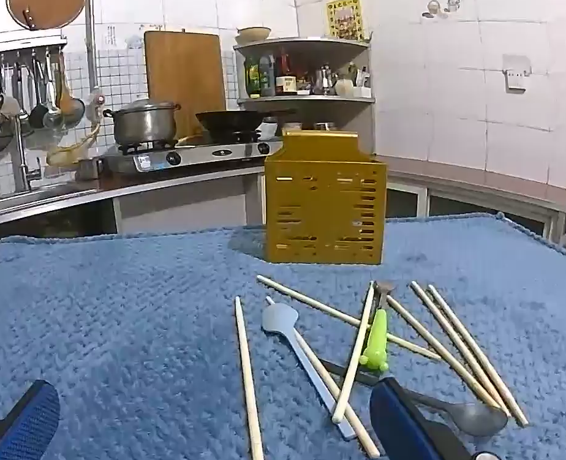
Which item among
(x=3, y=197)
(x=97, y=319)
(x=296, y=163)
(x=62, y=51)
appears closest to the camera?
(x=97, y=319)

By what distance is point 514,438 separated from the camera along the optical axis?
0.19m

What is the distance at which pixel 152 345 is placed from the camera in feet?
0.95

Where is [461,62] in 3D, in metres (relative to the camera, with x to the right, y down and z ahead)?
(0.902, -0.828, 1.583)

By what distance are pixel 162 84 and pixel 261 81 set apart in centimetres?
56.4

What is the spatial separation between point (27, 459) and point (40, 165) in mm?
1596

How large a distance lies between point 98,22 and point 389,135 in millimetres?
1569

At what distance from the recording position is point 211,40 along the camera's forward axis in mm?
1818

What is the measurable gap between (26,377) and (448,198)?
130.6 centimetres

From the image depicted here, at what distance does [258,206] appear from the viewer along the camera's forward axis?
1.51 m

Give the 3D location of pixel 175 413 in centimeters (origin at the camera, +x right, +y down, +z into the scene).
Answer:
(-6.6, 11.8, 21.5)

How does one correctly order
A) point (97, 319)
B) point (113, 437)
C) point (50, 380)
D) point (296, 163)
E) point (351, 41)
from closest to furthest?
point (113, 437), point (50, 380), point (97, 319), point (296, 163), point (351, 41)

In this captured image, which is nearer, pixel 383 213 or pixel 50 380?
pixel 50 380

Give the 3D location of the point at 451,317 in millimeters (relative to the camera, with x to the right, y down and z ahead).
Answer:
(170, 79, 341)

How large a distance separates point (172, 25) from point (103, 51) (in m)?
0.40

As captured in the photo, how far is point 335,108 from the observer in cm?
220.6

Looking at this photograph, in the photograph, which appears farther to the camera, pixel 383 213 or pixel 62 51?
pixel 62 51

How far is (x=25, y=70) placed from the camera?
1191 millimetres

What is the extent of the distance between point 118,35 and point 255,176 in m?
0.96

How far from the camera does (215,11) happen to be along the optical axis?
5.986 ft

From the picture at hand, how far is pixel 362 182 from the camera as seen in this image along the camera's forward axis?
1.498 feet

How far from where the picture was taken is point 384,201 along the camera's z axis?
0.47m
